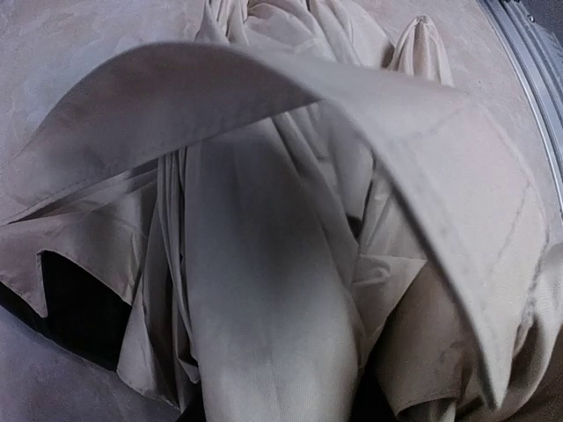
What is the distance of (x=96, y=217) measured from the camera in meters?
0.097

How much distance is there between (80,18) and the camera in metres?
0.130

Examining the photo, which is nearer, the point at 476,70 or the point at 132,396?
the point at 132,396

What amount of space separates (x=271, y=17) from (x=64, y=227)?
0.131 meters

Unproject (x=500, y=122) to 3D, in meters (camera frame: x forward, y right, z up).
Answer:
(0.154, 0.135, 0.055)

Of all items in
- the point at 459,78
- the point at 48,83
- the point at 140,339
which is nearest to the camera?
the point at 140,339

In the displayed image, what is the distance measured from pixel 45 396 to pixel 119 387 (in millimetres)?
39

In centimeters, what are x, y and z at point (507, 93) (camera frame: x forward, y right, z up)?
(16.3, 15.4, 8.1)

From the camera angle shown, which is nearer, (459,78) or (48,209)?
(48,209)

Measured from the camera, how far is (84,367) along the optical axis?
0.306 feet

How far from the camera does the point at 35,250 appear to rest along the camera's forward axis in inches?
3.58

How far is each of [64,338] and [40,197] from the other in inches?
2.11

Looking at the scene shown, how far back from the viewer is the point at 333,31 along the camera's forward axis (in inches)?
5.14

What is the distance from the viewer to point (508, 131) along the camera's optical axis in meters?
0.153

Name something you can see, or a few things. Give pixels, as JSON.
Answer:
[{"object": "wide fabric strap", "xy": [413, 149]}, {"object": "umbrella", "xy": [264, 290]}]

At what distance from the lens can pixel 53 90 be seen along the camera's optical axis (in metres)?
0.118

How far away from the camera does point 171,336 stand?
0.294 ft

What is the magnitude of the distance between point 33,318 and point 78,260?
35 millimetres
